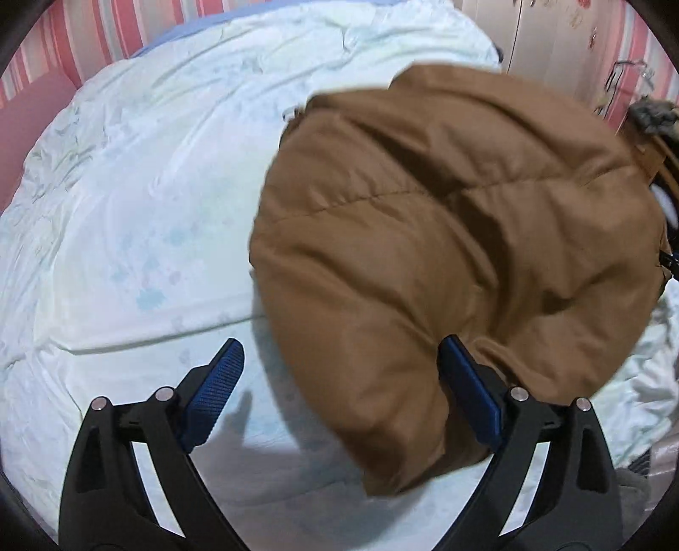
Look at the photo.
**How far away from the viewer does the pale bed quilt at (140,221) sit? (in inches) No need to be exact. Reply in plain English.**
The distance between the lens and the pale bed quilt at (140,221) is 10 inches.

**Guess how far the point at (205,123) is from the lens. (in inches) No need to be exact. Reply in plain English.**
From the lens, the point at (205,123) is about 15 inches away.

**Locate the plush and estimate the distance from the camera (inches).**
I don't see any plush in this image.

